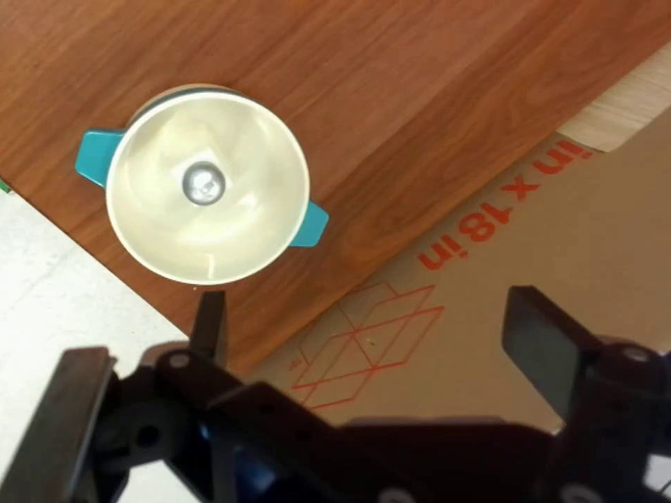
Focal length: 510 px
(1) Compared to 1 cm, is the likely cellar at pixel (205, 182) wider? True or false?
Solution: True.
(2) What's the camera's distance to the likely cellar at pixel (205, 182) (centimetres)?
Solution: 28.8 cm.
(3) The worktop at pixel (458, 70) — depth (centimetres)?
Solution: 38.2 cm.
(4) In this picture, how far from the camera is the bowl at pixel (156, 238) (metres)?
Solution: 0.362 m.
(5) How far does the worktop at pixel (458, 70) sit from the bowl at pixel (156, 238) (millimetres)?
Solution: 254 mm.
